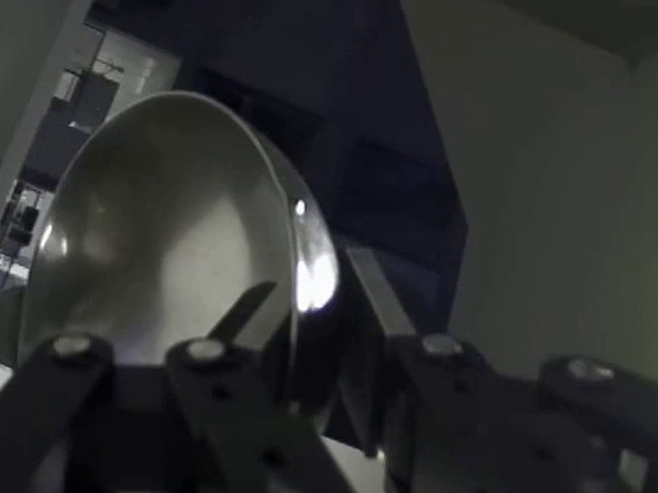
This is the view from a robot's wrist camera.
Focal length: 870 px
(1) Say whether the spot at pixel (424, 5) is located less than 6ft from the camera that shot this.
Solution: No
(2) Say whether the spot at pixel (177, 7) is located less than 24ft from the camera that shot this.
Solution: Yes
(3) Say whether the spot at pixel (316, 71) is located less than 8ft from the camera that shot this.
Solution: No
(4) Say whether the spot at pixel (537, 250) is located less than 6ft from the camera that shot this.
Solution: No
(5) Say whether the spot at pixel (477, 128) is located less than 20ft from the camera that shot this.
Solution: Yes
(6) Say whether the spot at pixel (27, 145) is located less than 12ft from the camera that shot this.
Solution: Yes
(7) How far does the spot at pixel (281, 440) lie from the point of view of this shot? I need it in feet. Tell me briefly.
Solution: Looks like 0.3ft.
